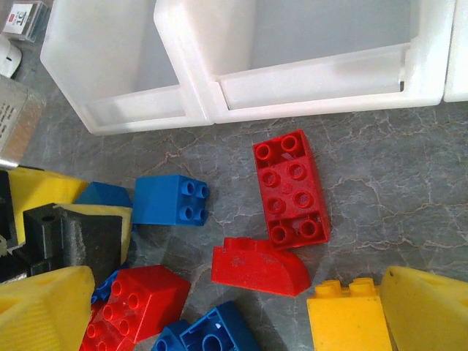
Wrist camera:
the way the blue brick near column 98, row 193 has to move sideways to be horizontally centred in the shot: right.
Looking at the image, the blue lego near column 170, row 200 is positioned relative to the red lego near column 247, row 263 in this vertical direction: up.
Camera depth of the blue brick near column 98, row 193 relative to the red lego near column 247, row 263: farther.
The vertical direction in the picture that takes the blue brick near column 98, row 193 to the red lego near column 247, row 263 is down.
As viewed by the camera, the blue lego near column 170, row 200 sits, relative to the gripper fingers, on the left.
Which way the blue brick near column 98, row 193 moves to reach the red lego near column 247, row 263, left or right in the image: right.
